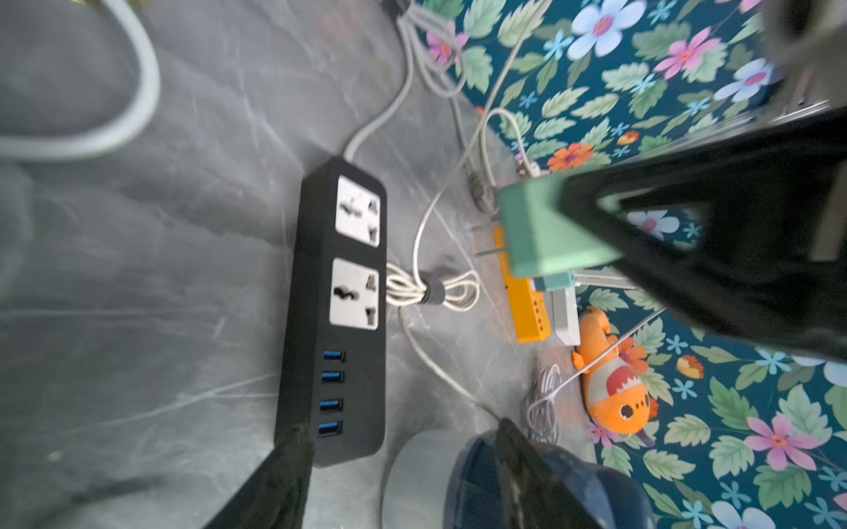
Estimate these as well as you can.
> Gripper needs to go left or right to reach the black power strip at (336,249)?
left
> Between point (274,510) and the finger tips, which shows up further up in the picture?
the finger tips
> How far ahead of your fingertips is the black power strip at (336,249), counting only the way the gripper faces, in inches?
3.4
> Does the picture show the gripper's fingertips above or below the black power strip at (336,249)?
below
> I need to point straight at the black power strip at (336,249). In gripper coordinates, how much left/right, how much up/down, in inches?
left 1.6; up 0.9
